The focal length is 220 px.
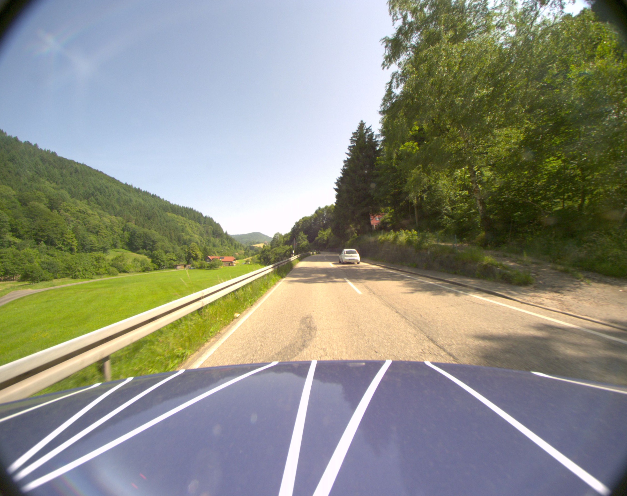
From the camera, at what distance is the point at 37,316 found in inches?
1413

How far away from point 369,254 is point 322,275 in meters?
17.0

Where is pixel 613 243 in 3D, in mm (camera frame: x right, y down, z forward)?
(11189, -263, 8236)

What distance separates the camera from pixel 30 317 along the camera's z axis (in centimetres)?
3527

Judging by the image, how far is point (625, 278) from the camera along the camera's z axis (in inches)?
273

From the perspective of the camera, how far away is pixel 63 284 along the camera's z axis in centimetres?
7151

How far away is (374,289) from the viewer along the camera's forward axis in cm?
854

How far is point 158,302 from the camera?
4419 centimetres

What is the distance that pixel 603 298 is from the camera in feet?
19.0

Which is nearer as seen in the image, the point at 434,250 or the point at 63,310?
the point at 434,250

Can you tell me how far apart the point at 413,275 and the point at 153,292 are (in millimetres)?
63572

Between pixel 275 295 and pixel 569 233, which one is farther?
pixel 569 233

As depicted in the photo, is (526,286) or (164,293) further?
(164,293)

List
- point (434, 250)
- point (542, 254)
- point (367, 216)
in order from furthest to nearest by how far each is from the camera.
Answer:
point (367, 216) → point (434, 250) → point (542, 254)

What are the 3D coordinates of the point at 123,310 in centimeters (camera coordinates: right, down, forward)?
(-3311, 1034, 3801)

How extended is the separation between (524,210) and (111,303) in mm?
62260

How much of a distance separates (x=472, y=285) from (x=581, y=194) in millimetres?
7657

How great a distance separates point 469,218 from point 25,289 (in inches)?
4190

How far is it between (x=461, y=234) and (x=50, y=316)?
196ft

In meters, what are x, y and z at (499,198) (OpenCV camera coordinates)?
(10.67, -2.98, 12.68)

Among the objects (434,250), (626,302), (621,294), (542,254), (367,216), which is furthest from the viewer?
(367,216)

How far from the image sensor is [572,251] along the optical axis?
8766 millimetres

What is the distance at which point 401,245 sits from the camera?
1804 cm
